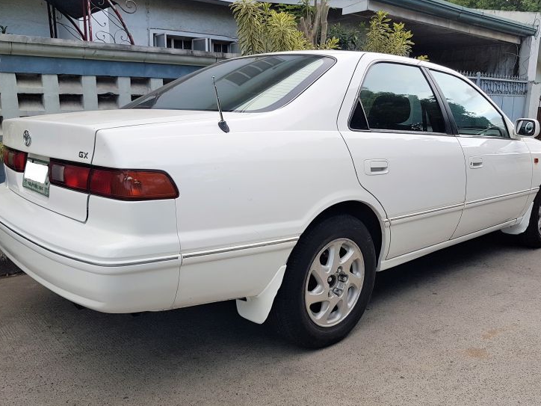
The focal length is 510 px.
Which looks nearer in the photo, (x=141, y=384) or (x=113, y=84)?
(x=141, y=384)

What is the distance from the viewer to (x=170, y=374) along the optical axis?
8.57ft

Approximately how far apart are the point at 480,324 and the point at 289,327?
133cm

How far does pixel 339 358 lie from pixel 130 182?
149 cm

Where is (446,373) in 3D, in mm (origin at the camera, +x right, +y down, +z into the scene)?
(899, 870, 2616)

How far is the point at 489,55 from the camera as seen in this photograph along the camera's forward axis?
1311 centimetres

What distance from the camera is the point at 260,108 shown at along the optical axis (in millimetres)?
2581

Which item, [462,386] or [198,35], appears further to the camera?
[198,35]

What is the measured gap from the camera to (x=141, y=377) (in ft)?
8.48

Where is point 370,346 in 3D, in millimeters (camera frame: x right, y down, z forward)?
(565, 812, 2906)

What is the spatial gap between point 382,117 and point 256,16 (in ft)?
12.2

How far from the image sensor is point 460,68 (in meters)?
14.1

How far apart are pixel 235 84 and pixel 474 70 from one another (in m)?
12.4

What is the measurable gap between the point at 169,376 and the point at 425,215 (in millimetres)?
1807

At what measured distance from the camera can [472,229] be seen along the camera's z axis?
3.83 meters

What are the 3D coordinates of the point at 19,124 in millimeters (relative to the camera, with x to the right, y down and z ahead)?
(-1351, -422, 2783)

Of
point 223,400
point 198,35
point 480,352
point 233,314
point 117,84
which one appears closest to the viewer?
point 223,400

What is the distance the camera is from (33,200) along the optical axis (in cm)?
261

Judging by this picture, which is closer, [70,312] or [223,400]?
[223,400]

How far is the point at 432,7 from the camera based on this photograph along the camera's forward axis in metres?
9.56

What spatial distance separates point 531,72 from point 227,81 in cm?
1166

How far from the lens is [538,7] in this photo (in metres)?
30.8

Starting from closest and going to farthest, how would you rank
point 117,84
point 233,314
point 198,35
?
point 233,314
point 117,84
point 198,35
